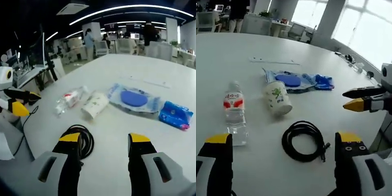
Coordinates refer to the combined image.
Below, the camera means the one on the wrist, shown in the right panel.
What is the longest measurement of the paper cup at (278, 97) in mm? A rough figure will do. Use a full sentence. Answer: The physical length of the paper cup at (278, 97) comes to roughly 97 millimeters.
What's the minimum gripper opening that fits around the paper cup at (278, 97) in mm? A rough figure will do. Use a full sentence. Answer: The breadth of the paper cup at (278, 97) is about 61 millimeters.
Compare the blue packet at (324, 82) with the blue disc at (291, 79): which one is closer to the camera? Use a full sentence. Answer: Of the two, the blue packet at (324, 82) and the blue disc at (291, 79), the one nearest the camera is the blue disc.
